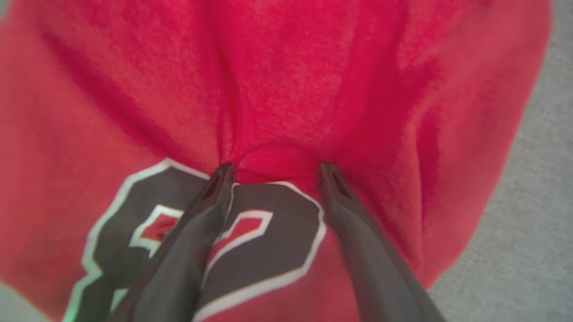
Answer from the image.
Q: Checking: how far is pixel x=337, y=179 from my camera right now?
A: Maybe 9.0cm.
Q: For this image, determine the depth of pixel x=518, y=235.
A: Its depth is about 9.6cm.
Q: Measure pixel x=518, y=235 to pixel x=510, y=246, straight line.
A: Around 0.6cm.
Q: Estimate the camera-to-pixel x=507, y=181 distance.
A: Depth: 9.3cm.
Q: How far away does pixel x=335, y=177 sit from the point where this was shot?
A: 9.1cm from the camera.
